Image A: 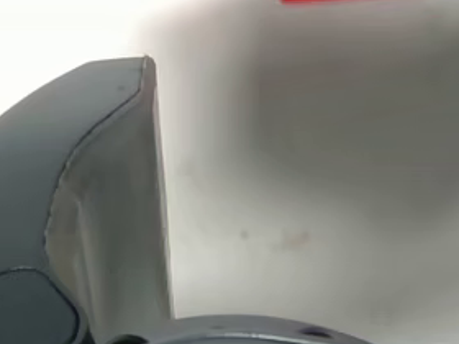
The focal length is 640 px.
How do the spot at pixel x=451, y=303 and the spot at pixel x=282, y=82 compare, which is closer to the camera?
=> the spot at pixel x=282, y=82
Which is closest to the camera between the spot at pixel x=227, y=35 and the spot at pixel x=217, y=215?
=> the spot at pixel x=227, y=35
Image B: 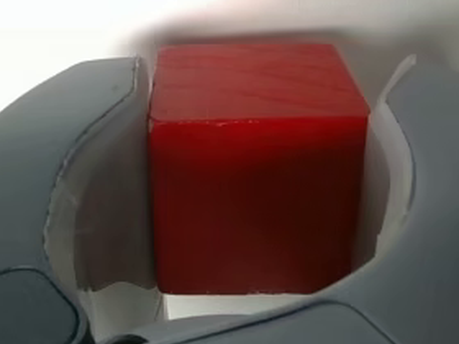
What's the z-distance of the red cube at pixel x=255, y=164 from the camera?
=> 11.5 cm
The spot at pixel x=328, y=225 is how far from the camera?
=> 12.2 cm
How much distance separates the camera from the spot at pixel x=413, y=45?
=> 16.6 cm
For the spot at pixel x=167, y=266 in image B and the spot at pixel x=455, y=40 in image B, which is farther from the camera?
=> the spot at pixel x=455, y=40 in image B
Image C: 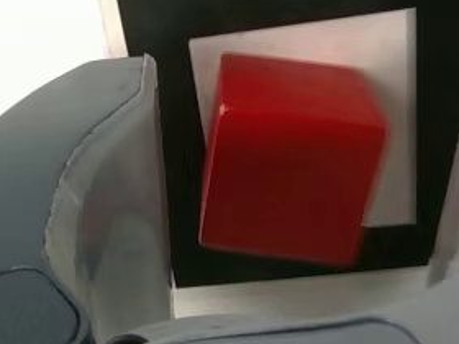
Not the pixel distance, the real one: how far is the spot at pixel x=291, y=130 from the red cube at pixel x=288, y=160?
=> 0.8 cm
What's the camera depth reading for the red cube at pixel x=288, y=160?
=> 15.9 cm
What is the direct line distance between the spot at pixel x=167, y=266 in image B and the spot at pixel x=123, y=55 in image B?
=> 6.2 cm
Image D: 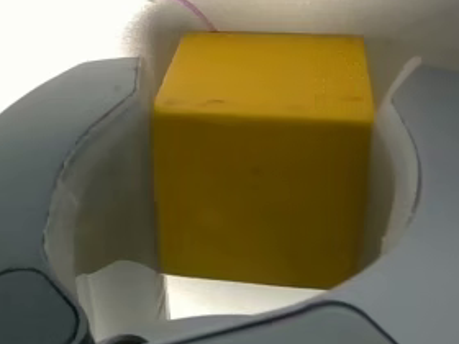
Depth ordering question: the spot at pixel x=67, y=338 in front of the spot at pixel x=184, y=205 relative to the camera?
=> yes
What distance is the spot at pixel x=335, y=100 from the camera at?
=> 11.6 cm
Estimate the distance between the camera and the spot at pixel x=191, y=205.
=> 12.0 cm
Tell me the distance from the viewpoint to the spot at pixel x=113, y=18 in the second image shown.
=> 15.8 cm
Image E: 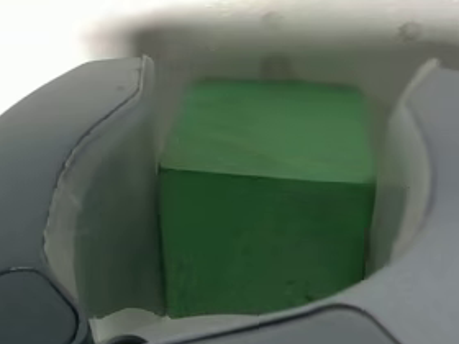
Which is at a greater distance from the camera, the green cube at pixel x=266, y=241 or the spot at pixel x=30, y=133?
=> the green cube at pixel x=266, y=241
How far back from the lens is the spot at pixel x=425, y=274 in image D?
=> 7.0 cm
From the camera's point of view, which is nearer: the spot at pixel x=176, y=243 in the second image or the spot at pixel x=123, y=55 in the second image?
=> the spot at pixel x=176, y=243 in the second image
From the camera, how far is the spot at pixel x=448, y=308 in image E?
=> 6.6 cm
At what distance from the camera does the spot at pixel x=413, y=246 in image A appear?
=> 27.1 cm
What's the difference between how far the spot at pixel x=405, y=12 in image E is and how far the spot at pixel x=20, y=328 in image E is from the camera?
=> 7.0 cm
